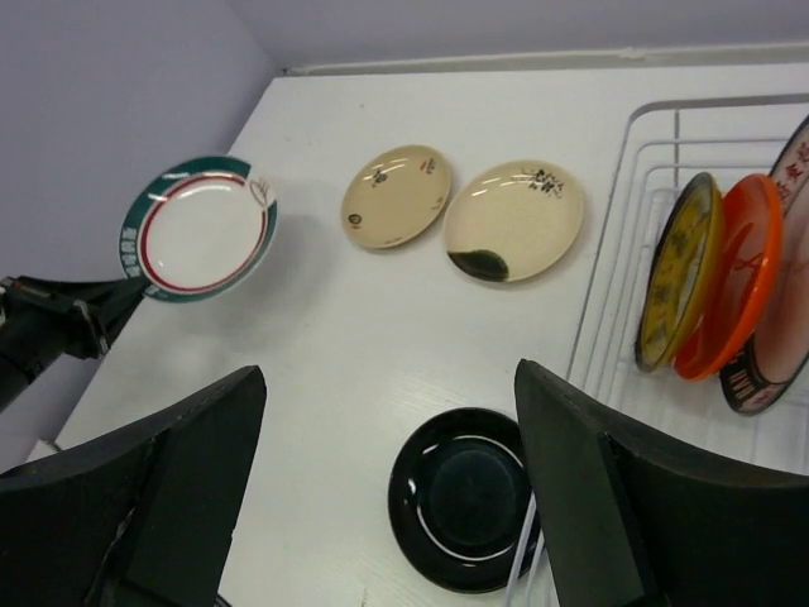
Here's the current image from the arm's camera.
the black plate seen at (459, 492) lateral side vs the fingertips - Right
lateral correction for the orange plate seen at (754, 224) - Right
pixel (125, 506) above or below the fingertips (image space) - Below
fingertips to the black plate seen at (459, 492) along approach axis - 75 mm
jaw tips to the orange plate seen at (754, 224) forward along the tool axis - 154 mm
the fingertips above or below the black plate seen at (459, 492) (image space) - Above
